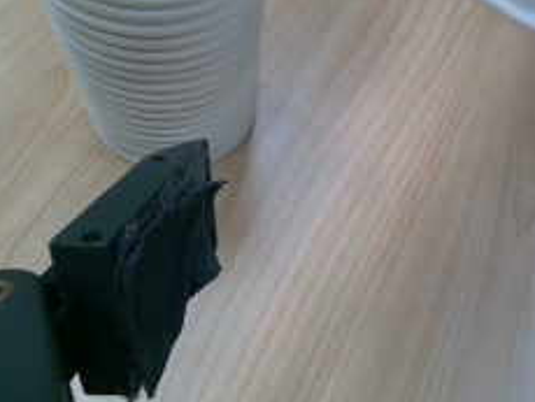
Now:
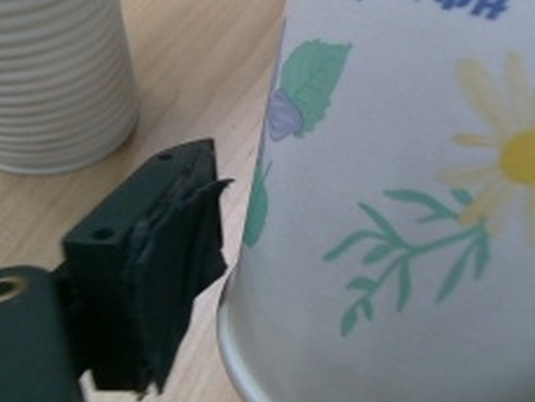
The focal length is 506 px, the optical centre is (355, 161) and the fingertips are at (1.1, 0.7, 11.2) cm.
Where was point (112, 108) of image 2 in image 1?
[240, 111]
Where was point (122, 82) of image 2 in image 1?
[251, 88]
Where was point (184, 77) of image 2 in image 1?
[297, 70]
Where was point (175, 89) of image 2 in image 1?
[288, 83]
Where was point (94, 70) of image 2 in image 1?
[232, 82]
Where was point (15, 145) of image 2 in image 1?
[153, 143]
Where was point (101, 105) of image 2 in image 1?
[231, 110]
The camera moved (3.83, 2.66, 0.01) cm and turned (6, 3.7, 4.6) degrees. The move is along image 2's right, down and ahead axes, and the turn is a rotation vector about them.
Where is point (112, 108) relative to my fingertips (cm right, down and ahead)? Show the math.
Match in image 1: (240, 111)
Lens distortion: small
Corrected for the turn = (240, 111) rotated by (-6, -3.7, -4.6) degrees = (204, 175)
Disparity in x = 204 - 112 = 92 px
Pixels from centre = 204 - 355 = -151 px
Depth = (focal length * move right - pixels from centre * move ahead) / disparity = (506 * 3.83 - (-151) * 0.01) / 92 = (1937.98 - (-1.51)) / 92 = 1939.49 / 92 = 21.1 cm
Right of the camera = (x - centre x) * depth / focal length = (112 - 355) * 21.1 / 506 = -10.1 cm
Down from the camera = (y - centre y) * depth / focal length = (108 - 161) * 21.1 / 506 = -2.2 cm
Offset = (right, down, depth) - fingertips = (-10.1, -2.2, 21.1) - (1.1, 0.7, 11.2) = (-11.2, -2.9, 9.9) cm
Is that point where the fingertips would close? no
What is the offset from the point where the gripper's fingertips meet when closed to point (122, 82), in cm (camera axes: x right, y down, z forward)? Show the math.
Match in image 1: (251, 88)
Lens distortion: small
Corrected for the turn = (251, 88) rotated by (-6, -3.7, -4.6) degrees = (214, 151)
Disparity in x = 214 - 122 = 92 px
Pixels from centre = 214 - 355 = -141 px
Depth = (focal length * move right - pixels from centre * move ahead) / disparity = (506 * 3.83 - (-141) * 0.01) / 92 = (1937.98 - (-1.41)) / 92 = 1939.39 / 92 = 21.1 cm
Right of the camera = (x - centre x) * depth / focal length = (122 - 355) * 21.1 / 506 = -9.7 cm
Down from the camera = (y - centre y) * depth / focal length = (82 - 161) * 21.1 / 506 = -3.3 cm
Offset = (right, down, depth) - fingertips = (-9.7, -3.3, 21.1) - (1.1, 0.7, 11.2) = (-10.8, -4.0, 9.9) cm
Is that point where the fingertips would close? no
